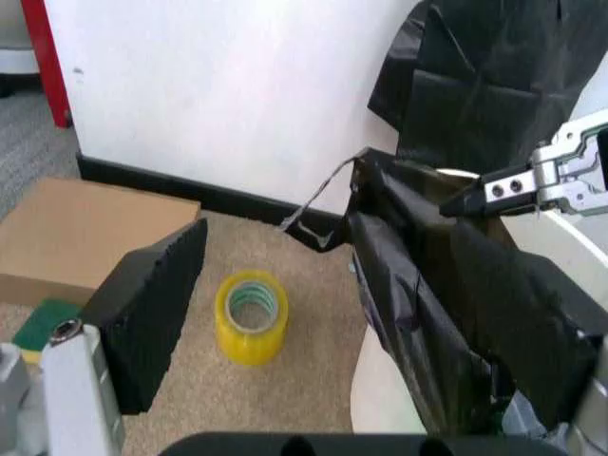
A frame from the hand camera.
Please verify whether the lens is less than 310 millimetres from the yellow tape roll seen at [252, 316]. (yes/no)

no

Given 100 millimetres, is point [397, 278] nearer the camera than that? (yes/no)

no

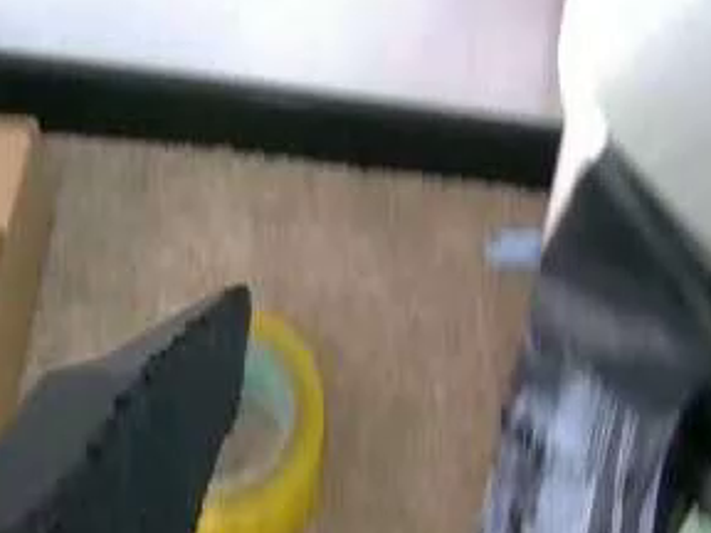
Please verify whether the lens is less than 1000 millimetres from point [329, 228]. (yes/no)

yes

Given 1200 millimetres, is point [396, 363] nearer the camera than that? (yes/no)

yes

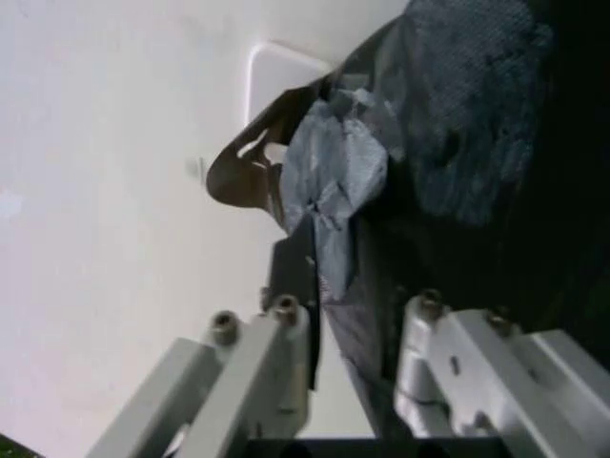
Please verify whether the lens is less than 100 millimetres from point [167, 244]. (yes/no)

no

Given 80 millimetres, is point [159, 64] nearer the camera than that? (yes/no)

no

